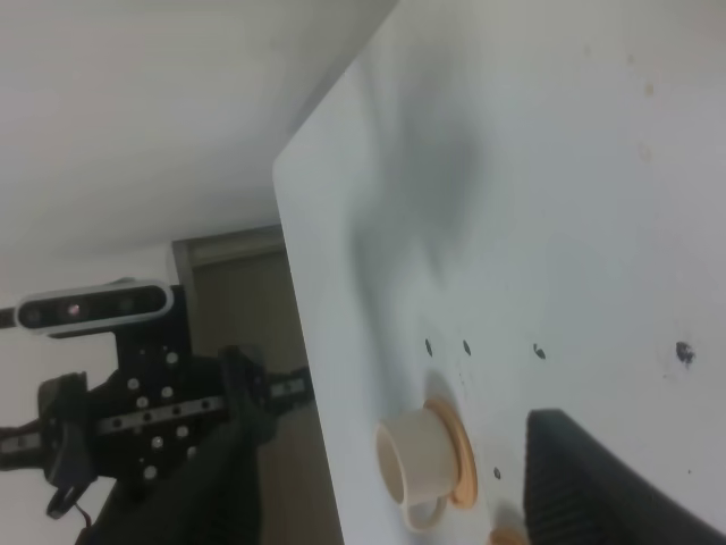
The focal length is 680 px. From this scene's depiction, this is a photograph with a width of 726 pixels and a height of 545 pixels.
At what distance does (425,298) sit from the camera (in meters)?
0.448

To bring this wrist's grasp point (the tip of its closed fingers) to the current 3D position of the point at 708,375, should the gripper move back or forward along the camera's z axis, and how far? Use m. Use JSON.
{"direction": "forward", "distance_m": 0.109}

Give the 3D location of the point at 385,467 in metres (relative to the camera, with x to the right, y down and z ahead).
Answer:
(0.016, 0.129, 0.466)

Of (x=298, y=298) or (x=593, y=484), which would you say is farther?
(x=298, y=298)

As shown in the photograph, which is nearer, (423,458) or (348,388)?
(423,458)

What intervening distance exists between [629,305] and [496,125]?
0.115 metres

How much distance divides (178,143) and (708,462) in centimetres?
56.4

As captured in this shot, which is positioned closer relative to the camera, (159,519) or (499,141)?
(159,519)

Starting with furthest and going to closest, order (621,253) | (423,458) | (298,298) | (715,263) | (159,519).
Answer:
(298,298) → (423,458) → (621,253) → (715,263) → (159,519)

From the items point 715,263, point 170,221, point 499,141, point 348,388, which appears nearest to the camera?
point 715,263

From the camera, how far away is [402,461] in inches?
16.62

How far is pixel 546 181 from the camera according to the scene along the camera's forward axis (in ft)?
0.976

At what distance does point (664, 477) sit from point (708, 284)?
8.1cm

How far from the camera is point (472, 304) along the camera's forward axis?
1.262 ft

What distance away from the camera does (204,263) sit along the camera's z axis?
106.7 cm

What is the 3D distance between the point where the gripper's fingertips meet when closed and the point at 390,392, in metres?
0.434

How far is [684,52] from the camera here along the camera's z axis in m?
0.216

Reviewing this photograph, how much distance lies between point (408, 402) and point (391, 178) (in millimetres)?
168

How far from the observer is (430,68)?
388 millimetres

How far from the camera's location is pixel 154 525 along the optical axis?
0.280 feet

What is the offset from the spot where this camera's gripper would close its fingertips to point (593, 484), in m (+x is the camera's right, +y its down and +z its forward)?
(0.026, -0.004, -0.030)

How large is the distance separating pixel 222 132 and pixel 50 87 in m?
0.206

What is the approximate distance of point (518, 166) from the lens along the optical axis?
31.6 cm

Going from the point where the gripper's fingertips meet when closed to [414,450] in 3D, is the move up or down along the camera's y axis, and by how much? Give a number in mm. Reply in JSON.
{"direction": "down", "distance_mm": 77}

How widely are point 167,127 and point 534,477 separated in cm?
58.3

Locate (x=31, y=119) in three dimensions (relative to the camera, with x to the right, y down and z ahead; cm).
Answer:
(-25.7, -12.3, 53.9)

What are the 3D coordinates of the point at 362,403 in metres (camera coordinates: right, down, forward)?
(0.001, 0.117, 0.632)
